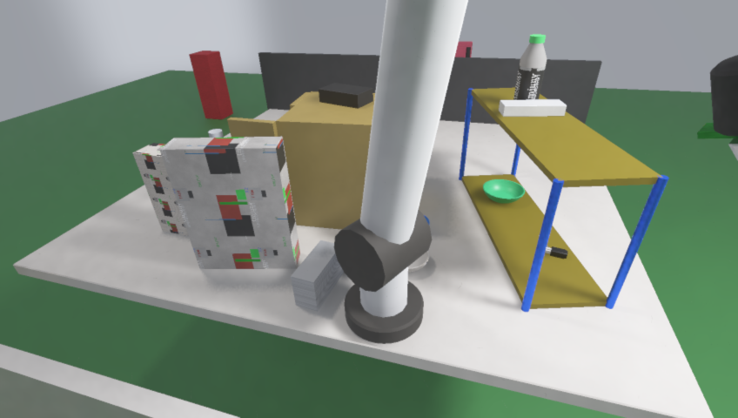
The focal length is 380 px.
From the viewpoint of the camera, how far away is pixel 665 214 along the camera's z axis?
7.243 ft

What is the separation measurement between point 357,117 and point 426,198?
336mm

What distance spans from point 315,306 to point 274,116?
119.8 centimetres

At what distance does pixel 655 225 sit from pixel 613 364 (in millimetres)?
1949

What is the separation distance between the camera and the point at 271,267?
32.06 inches

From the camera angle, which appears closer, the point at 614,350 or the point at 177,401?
the point at 177,401

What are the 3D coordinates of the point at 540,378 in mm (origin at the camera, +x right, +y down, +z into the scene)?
(261, 257, 582)

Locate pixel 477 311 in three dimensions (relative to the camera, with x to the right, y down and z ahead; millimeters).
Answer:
(198, 186, 699)

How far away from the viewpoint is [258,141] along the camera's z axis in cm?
69.6

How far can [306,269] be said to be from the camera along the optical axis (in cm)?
70.2

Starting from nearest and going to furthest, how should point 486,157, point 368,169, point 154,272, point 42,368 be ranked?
point 42,368
point 368,169
point 154,272
point 486,157

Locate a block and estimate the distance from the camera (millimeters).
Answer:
(532, 108), 795 millimeters

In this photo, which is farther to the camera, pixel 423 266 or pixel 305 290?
pixel 423 266

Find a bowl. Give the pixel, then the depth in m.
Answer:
(503, 191), 1.035 m

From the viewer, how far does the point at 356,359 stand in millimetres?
1443

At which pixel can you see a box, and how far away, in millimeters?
(235, 200), 729 millimeters

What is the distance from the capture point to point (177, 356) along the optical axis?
1.476 meters

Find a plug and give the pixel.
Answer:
(557, 252)

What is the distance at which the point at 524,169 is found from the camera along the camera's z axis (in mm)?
1183

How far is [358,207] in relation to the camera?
89.0 cm

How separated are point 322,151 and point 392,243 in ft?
1.150
